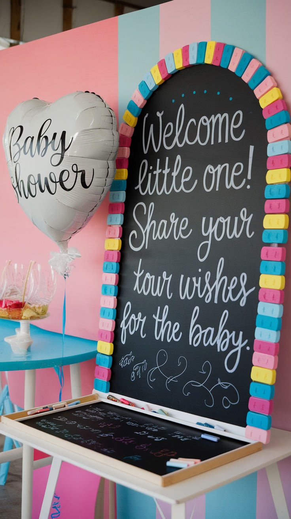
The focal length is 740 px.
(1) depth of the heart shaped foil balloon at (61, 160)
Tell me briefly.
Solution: Roughly 6.2 feet from the viewpoint.
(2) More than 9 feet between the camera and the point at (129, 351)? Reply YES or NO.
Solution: NO
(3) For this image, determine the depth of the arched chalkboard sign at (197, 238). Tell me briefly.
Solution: Looks like 6.0 feet.
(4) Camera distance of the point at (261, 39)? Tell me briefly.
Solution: Roughly 6.0 feet.
